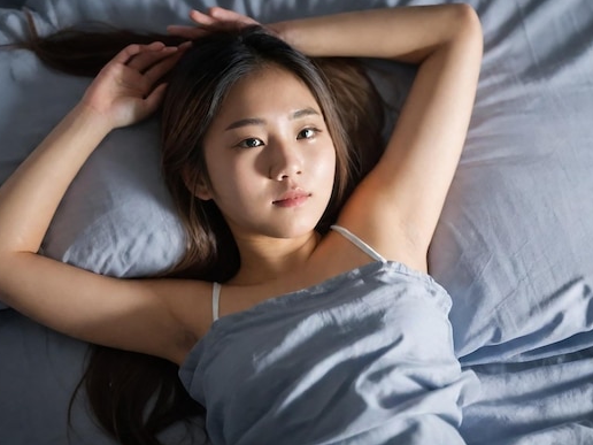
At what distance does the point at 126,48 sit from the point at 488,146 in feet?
2.16

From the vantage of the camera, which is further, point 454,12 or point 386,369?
point 454,12

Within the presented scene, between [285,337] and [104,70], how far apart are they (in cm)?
58

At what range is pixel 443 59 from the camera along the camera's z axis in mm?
1325

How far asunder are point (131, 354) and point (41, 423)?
18cm

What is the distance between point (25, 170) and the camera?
1256 millimetres

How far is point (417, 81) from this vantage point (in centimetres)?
134

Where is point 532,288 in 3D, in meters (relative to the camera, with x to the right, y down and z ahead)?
(0.38, 0.10, 1.22)

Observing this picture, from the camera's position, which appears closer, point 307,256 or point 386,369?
point 386,369

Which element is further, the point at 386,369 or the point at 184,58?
the point at 184,58

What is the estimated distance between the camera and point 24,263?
1223mm

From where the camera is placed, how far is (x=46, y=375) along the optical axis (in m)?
1.28

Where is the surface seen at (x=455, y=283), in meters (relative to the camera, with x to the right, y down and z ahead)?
(0.26, 0.10, 1.24)

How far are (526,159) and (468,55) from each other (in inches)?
8.2

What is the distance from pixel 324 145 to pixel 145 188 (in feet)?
1.03

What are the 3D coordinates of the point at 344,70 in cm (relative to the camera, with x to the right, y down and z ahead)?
(9, -28, 139)

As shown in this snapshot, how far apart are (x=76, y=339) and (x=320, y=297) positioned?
0.44 m

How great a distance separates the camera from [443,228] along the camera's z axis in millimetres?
1277

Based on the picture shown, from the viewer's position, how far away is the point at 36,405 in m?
1.25

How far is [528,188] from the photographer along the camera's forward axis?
1.26m

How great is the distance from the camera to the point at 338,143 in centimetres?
129
